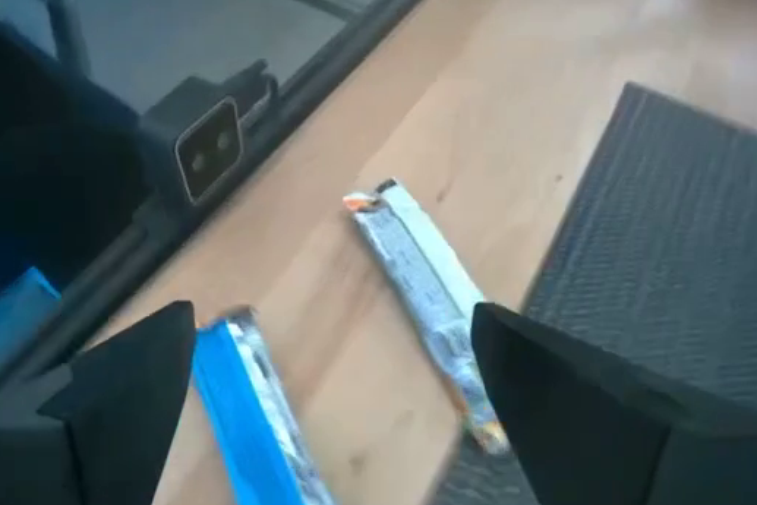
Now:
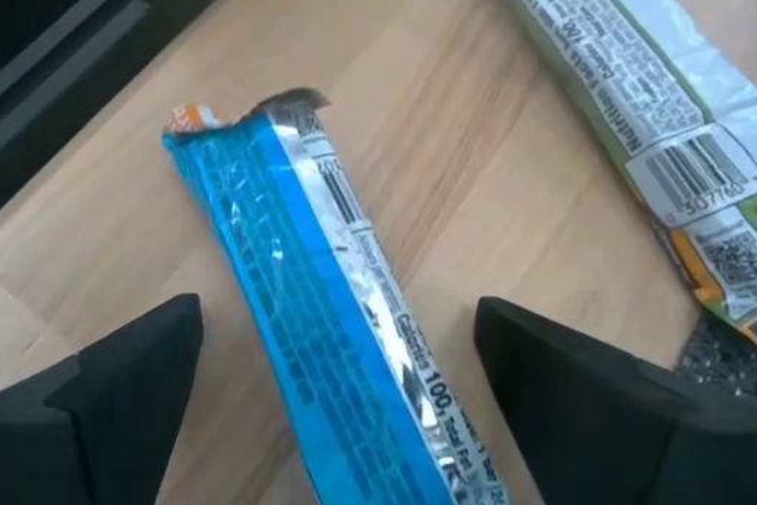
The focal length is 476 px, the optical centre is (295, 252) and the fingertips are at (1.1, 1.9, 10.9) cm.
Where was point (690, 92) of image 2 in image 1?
[450, 301]
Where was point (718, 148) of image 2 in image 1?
[462, 332]
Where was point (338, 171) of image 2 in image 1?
[261, 350]
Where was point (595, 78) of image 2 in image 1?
[404, 291]
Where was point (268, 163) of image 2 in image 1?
[224, 346]
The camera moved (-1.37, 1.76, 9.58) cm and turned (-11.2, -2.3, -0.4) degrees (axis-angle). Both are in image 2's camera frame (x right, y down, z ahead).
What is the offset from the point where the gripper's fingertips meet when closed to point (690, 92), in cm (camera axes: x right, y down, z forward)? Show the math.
Same point in image 1: (450, 301)
Lens distortion: small
Corrected for the turn = (450, 301) rotated by (11.2, 2.3, 0.4) degrees = (471, 209)
Disparity in x = 471 - 690 = -219 px
Pixels from centre = 471 - 295 = 176 px
Depth = (focal length * move right - pixels from centre * move ahead) / disparity = (476 * (-1.37) - 176 * 9.58) / (-219) = (-652.12 - 1686.08) / (-219) = -2338.2 / (-219) = 10.7 cm
Right of the camera ~ 9.0 cm
Down from the camera ~ -3.7 cm
From the fingertips = (right, down, depth) - fingertips = (9.0, -3.7, 10.7) - (1.1, 1.9, 10.9) = (7.9, -5.6, -0.2) cm
Would the fingertips close on that exact spot? no
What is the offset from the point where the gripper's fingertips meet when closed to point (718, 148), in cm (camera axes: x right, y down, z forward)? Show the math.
Same point in image 1: (462, 332)
Lens distortion: small
Corrected for the turn = (462, 332) rotated by (11.2, 2.3, 0.4) degrees = (481, 240)
Disparity in x = 481 - 718 = -237 px
Pixels from centre = 481 - 295 = 186 px
Depth = (focal length * move right - pixels from centre * move ahead) / disparity = (476 * (-1.37) - 186 * 9.58) / (-237) = (-652.12 - 1781.88) / (-237) = -2434 / (-237) = 10.3 cm
Right of the camera ~ 9.3 cm
Down from the camera ~ -2.3 cm
From the fingertips = (right, down, depth) - fingertips = (9.3, -2.3, 10.3) - (1.1, 1.9, 10.9) = (8.2, -4.2, -0.6) cm
Would the fingertips close on that exact spot? no
